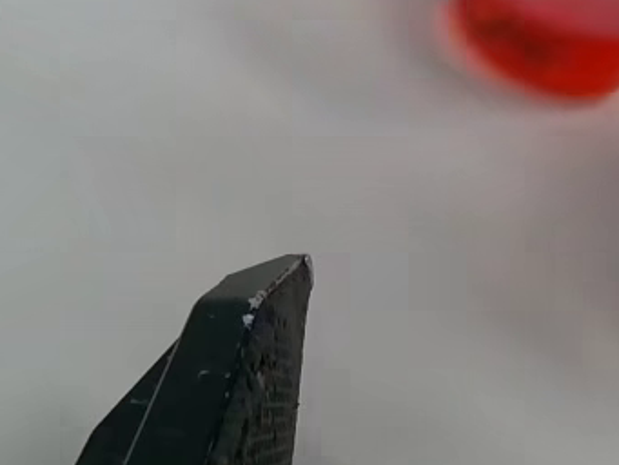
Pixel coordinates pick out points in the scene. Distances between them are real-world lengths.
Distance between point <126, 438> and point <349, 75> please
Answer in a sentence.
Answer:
A string stretched from point <126, 438> to point <349, 75> would measure 5.9 inches.
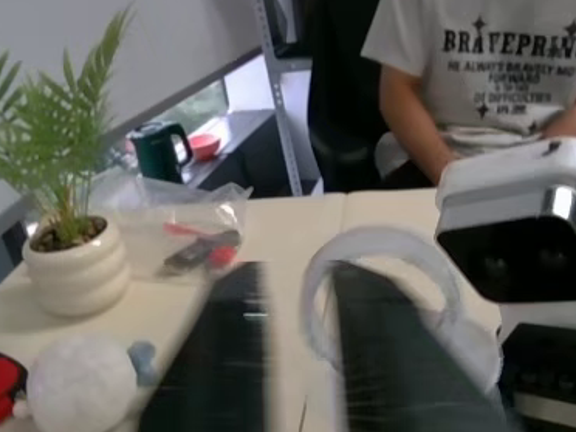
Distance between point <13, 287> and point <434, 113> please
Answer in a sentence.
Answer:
A string stretched from point <13, 287> to point <434, 113> would measure 30.3 inches.
